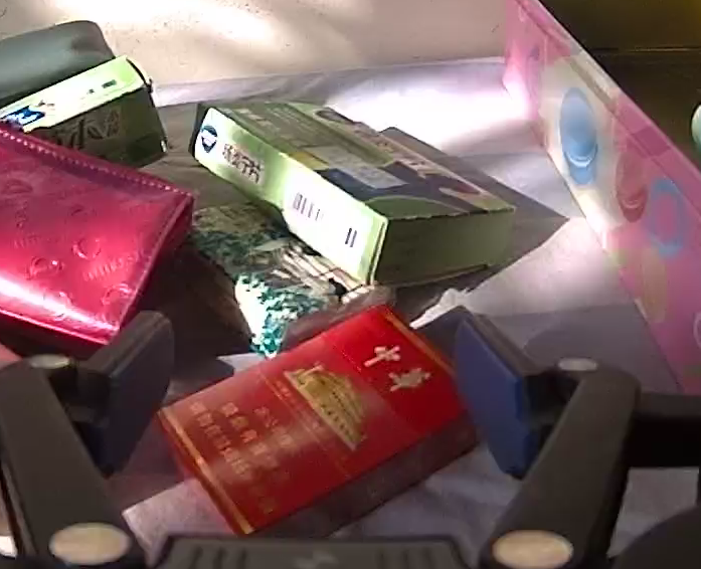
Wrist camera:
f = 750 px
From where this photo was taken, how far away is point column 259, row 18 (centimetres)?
45.3cm
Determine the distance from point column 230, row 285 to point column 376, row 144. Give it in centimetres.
11.0cm
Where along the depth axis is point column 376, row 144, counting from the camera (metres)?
0.333m
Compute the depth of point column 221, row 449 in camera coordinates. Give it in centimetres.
21.5cm
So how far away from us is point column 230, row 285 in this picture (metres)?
0.261m
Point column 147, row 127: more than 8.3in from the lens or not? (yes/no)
Yes
